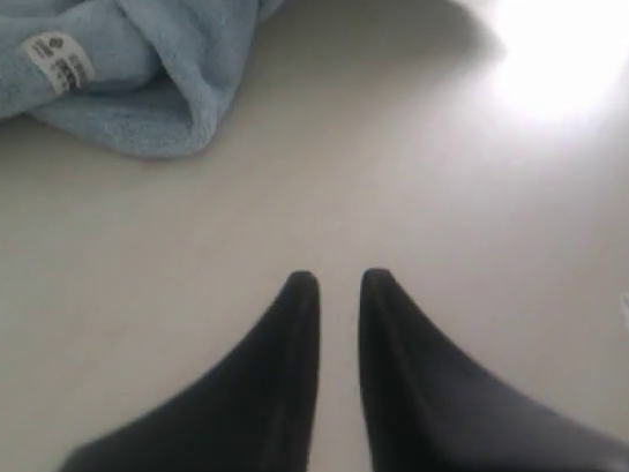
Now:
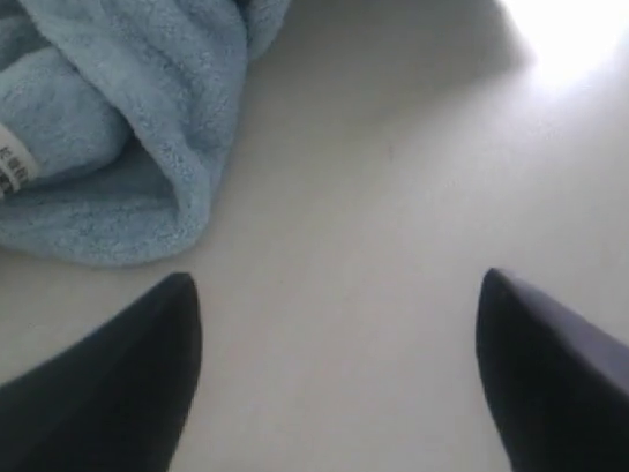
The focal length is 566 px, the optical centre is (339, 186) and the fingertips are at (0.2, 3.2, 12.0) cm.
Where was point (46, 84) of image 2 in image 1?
[104, 19]
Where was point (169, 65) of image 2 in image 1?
[194, 18]
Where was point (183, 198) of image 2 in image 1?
[196, 112]
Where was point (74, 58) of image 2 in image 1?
[124, 4]
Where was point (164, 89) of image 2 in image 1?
[188, 34]
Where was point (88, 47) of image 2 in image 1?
out of view
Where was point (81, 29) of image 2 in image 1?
out of view
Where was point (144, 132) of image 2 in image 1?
[169, 62]
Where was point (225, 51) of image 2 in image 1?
[239, 10]
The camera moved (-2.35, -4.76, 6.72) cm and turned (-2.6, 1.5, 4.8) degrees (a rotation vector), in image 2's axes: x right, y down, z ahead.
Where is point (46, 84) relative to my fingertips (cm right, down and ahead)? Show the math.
Same point in image 1: (104, 19)
Lens distortion: small
Corrected for the turn = (104, 19) rotated by (2.6, -1.5, -4.8) degrees = (68, 10)
Parallax in y = 10 - 84 = -74 px
Pixels from centre = 10 - 186 = -176 px
Depth = (focal length * move down - pixels from centre * move ahead) / parallax = (566 * (-4.76) - (-176) * 6.72) / (-74) = (-2694.16 - (-1182.72)) / (-74) = -1511.44 / (-74) = 20.4 cm
Right of the camera ~ -10.4 cm
Down from the camera ~ -3.6 cm
From the fingertips = (right, down, depth) - fingertips = (-10.4, -3.6, 20.4) - (0.2, 3.2, 12.0) = (-10.6, -6.8, 8.4) cm
Between the fingers? no
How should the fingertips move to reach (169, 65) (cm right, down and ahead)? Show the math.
Same point in image 1: (194, 18)
Lens distortion: small
Corrected for the turn = (194, 18) rotated by (2.6, -1.5, -4.8) degrees = (161, 2)
Parallax in y = 2 - 65 = -63 px
Pixels from centre = 2 - 186 = -184 px
Depth = (focal length * move down - pixels from centre * move ahead) / parallax = (566 * (-4.76) - (-184) * 6.72) / (-63) = (-2694.16 - (-1236.48)) / (-63) = -1457.68 / (-63) = 23.1 cm
Right of the camera = (x - centre x) * depth / focal length = (169 - 339) * 23.1 / 566 = -6.9 cm
Down from the camera = (y - centre y) * depth / focal length = (65 - 186) * 23.1 / 566 = -4.9 cm
From the fingertips = (right, down, depth) - fingertips = (-6.9, -4.9, 23.1) - (0.2, 3.2, 12.0) = (-7.1, -8.1, 11.1) cm
Between the fingers? no
